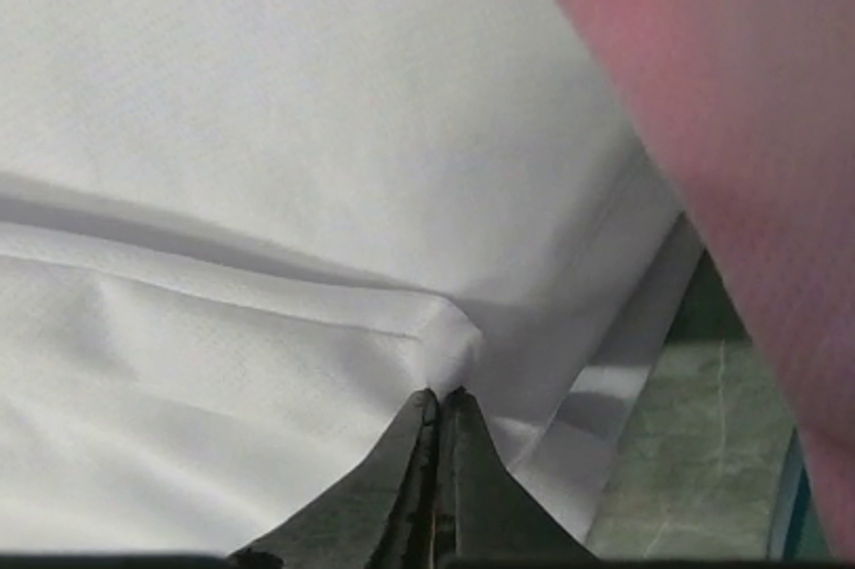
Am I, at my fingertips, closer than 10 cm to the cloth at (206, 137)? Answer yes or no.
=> yes
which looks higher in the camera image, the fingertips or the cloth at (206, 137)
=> the cloth at (206, 137)
